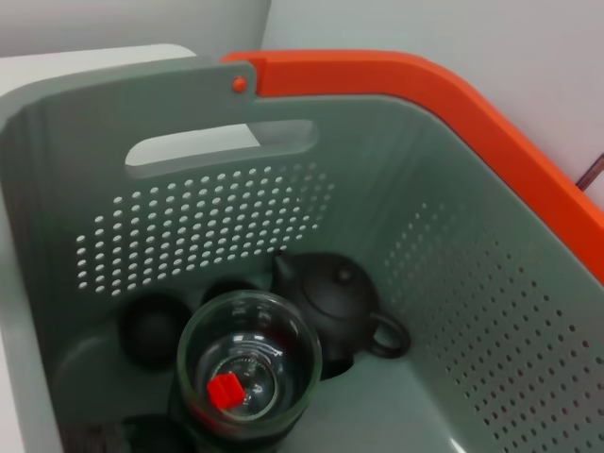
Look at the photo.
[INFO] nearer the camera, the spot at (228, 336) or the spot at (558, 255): the spot at (558, 255)
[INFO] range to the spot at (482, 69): 35.6 cm
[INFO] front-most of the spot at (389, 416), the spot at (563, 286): the spot at (563, 286)
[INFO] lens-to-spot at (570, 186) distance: 30.2 cm
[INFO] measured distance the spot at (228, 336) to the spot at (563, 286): 19.4 cm
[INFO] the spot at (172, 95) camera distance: 27.9 cm
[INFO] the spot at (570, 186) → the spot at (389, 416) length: 19.4 cm
